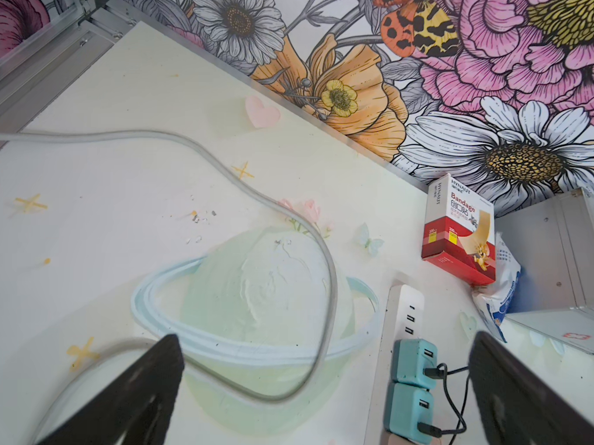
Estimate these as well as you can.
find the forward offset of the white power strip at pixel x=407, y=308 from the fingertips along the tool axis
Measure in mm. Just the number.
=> 212
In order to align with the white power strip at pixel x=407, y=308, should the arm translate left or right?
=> right
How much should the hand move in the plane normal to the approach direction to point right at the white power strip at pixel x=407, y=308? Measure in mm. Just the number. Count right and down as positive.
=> [102, 219]
